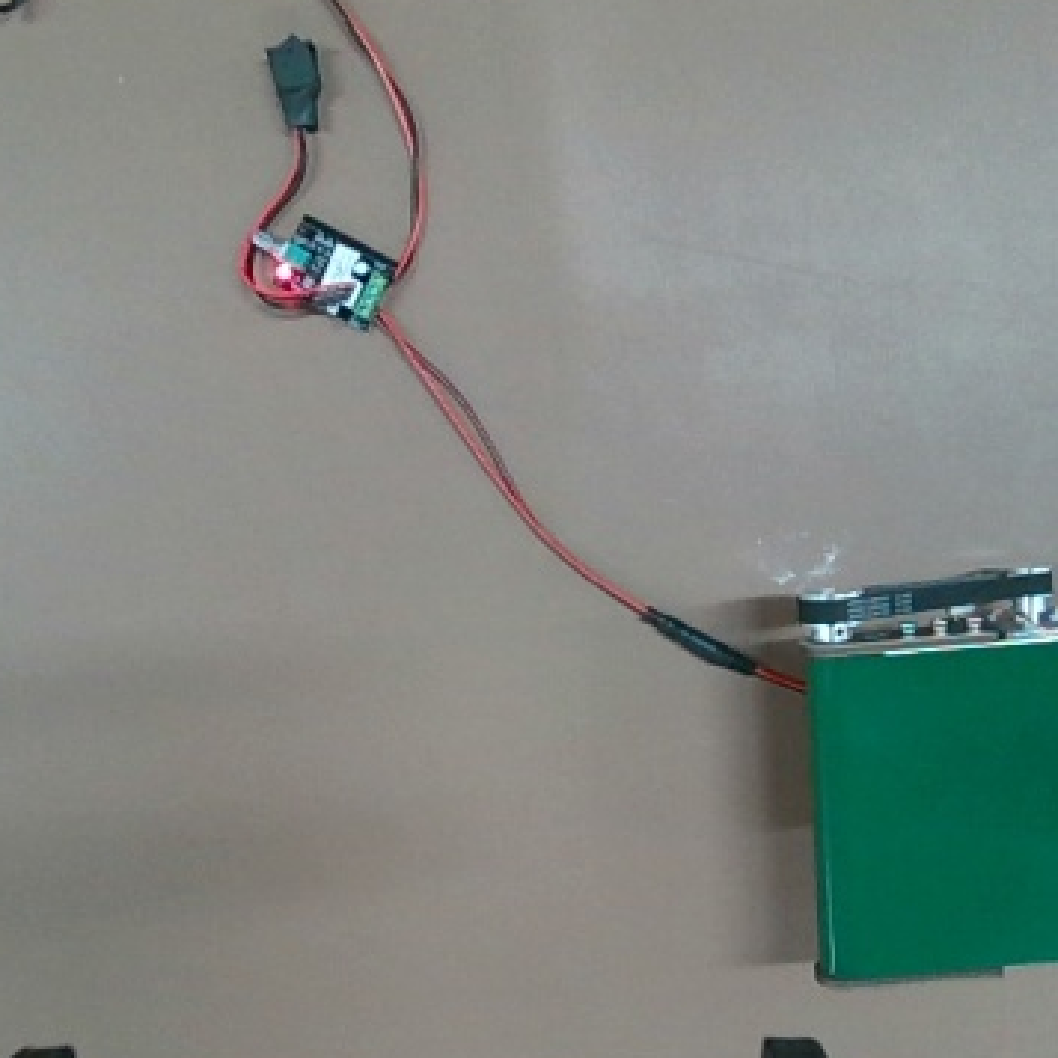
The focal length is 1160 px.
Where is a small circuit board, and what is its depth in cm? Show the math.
Location: (322, 257)
Edges: (281, 246), (382, 297)
Size in the image = sqrt((382 - 281)^2 + (297 - 246)^2) = 113 px
True size: about 5.1 cm
Depth = focal length * true size / size in the image = 1160 * 5.1 / 113 = 52.4 cm
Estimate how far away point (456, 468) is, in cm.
55.0
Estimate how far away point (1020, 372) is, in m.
0.543
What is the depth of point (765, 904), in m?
0.585
